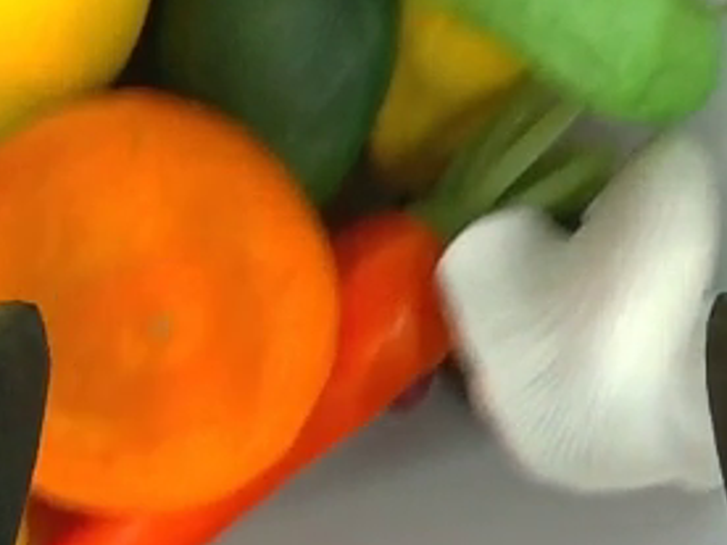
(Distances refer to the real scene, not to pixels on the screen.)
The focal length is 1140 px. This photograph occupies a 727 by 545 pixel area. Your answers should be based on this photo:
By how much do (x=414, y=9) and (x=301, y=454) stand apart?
4.22 inches

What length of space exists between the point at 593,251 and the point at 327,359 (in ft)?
0.21

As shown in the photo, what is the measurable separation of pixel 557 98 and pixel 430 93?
0.114ft

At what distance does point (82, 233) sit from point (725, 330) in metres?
0.12

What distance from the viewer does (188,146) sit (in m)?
0.22

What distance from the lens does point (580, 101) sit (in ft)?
0.83

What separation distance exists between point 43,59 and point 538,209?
116 mm

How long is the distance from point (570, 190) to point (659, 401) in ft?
0.18

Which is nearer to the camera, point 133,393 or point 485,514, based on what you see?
point 133,393

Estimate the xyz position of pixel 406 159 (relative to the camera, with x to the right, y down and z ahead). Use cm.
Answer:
(1.1, -3.0, 29.5)

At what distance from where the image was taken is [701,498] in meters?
0.25

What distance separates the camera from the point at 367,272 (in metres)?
0.26

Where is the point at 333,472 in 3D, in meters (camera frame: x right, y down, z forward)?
(-0.008, 0.055, 0.322)

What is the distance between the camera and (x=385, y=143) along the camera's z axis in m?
0.29

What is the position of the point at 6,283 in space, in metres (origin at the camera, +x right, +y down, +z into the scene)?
(-0.064, 0.002, 0.207)

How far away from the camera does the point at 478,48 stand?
0.27m

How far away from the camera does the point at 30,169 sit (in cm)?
20.8

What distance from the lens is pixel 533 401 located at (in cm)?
24.3

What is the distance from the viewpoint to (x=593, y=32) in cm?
24.0
